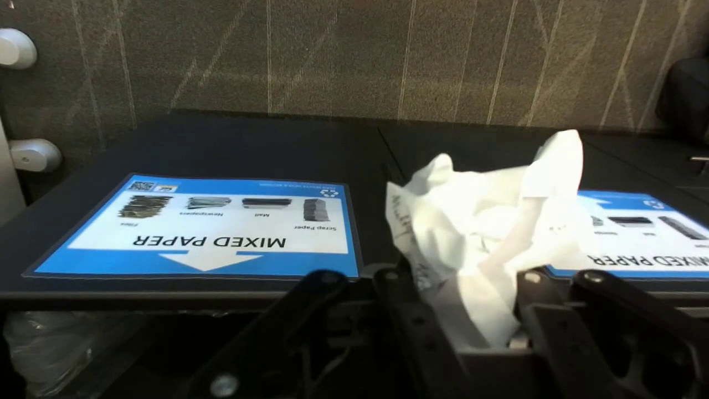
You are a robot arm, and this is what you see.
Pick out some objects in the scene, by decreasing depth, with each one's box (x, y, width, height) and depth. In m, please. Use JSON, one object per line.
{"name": "black object", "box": [656, 57, 53, 87], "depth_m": 0.935}
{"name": "black object", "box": [0, 115, 398, 195], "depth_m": 0.683}
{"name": "clear plastic bag", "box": [3, 311, 143, 86], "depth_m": 0.386}

